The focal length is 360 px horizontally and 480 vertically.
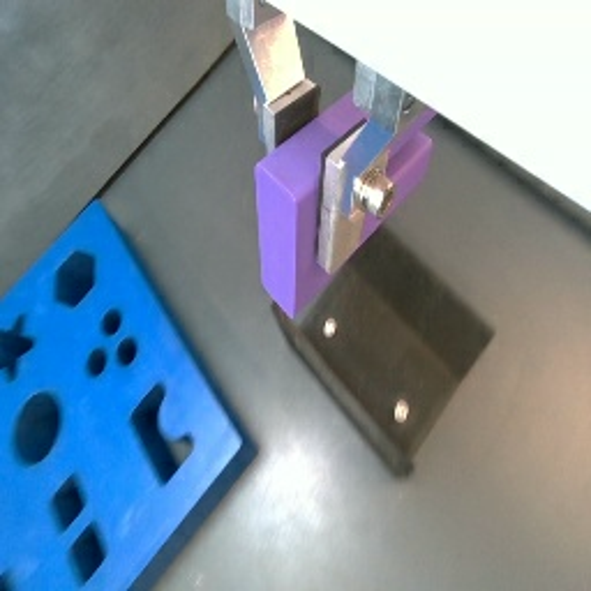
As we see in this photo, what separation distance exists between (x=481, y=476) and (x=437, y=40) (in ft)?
0.871

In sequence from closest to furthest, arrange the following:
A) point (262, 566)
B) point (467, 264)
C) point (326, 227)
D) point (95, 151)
point (326, 227) < point (262, 566) < point (467, 264) < point (95, 151)

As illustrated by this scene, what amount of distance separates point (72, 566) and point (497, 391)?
1.073 ft

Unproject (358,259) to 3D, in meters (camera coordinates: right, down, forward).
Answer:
(0.061, -0.025, 0.315)

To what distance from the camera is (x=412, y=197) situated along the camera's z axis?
33.8 cm

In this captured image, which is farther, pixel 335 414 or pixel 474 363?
pixel 335 414

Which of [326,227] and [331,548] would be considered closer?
[326,227]

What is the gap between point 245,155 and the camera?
0.385 m

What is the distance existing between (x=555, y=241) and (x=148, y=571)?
1.235 ft

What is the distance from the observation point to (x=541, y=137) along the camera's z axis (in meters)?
0.062

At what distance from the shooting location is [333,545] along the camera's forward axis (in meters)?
0.270

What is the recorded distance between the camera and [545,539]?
9.77 inches

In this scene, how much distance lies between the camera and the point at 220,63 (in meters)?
0.429

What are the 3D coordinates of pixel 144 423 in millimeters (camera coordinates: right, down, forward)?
(-115, 75, 287)

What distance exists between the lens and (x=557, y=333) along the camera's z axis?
0.929 ft

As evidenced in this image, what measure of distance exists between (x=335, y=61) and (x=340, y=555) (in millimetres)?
366

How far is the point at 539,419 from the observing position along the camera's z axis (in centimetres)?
26.9

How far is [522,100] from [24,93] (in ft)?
1.445

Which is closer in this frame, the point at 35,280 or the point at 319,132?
the point at 319,132

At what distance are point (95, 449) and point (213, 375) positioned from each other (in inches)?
3.96

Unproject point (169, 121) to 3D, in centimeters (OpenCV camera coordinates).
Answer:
(-13.8, -15.4, 41.8)

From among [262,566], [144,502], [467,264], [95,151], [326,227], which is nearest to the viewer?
[326,227]

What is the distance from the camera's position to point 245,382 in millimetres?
317
